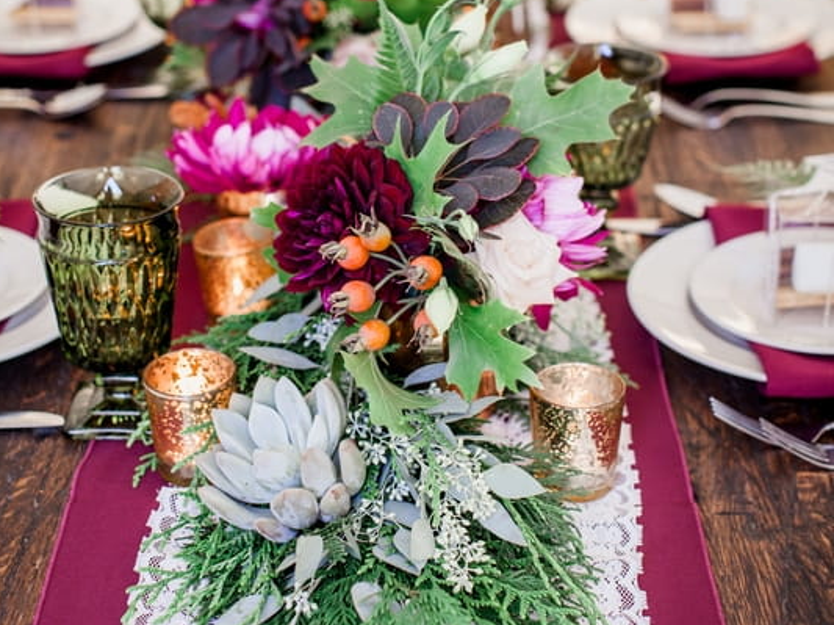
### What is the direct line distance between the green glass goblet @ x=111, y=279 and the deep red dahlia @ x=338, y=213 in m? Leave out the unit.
0.19

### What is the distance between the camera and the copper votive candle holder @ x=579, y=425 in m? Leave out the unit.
1.45

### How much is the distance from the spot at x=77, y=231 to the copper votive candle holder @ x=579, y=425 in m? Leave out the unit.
0.32

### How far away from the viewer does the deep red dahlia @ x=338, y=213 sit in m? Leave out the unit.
1.39

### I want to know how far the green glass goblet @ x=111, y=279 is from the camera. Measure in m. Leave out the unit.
1.51

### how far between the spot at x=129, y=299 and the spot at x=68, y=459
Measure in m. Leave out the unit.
0.10

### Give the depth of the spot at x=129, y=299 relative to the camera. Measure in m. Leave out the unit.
1.52

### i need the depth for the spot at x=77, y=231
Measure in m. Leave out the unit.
1.51

